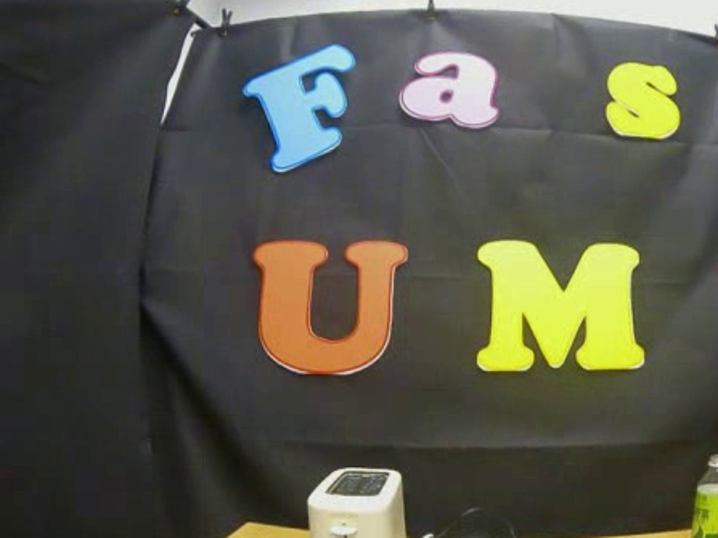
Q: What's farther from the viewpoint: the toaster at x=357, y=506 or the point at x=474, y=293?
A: point at x=474, y=293
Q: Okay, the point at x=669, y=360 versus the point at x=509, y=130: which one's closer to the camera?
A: point at x=669, y=360
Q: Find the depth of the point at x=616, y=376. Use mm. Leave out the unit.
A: 883
